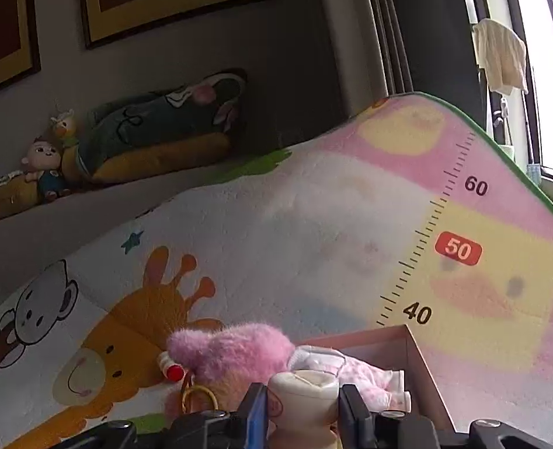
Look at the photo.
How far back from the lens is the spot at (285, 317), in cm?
52.5cm
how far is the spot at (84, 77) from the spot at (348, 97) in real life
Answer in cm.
104.5cm
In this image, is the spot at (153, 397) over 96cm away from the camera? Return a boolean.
False
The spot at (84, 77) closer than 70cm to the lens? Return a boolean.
False
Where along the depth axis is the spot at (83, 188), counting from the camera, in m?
1.373m
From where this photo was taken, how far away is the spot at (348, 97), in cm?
85.4cm
